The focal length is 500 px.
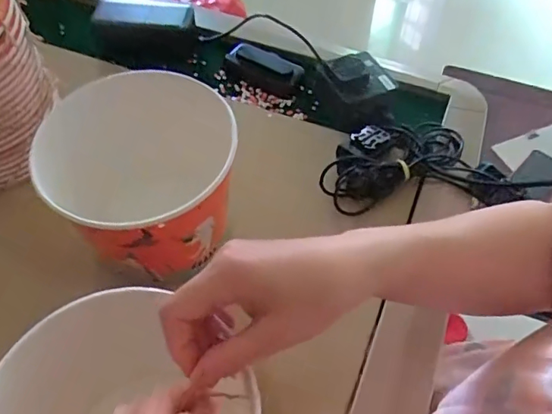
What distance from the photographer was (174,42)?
2.180 ft

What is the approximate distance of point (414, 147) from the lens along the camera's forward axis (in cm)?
54.3

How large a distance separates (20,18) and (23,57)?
4.2 centimetres

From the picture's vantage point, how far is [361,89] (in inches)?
22.71

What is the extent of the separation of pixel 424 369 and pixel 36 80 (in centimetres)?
46.6

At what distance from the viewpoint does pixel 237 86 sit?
643 millimetres

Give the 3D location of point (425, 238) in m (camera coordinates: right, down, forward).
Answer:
(0.093, 0.020, 0.312)

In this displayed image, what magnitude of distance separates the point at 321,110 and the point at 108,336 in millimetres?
397

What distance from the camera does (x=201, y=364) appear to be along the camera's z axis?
0.275m

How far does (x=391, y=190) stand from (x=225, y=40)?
0.317 meters

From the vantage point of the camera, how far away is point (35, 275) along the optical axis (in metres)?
0.715

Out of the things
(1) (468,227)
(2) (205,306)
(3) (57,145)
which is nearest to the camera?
(2) (205,306)

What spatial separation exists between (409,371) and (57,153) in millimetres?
364

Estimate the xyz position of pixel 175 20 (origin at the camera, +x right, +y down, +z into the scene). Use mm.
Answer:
(-132, -244, 647)

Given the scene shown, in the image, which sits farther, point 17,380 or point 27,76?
point 27,76

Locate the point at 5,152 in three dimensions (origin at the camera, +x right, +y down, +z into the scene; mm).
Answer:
(-280, -56, 507)

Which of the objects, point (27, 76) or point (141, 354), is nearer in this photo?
point (141, 354)

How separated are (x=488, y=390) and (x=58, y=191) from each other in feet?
1.169

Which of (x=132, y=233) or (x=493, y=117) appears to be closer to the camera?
(x=132, y=233)

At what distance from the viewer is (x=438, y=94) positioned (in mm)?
617

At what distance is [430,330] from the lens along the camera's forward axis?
0.445m

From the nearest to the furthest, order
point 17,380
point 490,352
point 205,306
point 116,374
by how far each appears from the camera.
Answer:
point 205,306 → point 17,380 → point 116,374 → point 490,352

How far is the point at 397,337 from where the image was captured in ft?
1.461
